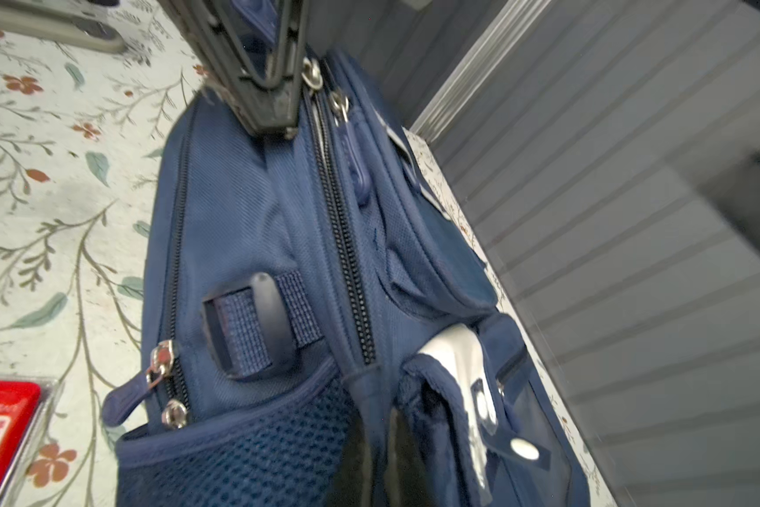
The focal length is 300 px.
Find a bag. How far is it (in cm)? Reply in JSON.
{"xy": [314, 268], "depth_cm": 10.5}
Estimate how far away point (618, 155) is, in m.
0.460
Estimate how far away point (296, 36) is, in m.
0.105
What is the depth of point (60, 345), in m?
0.155
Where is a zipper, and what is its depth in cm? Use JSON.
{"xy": [328, 174], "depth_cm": 11.3}
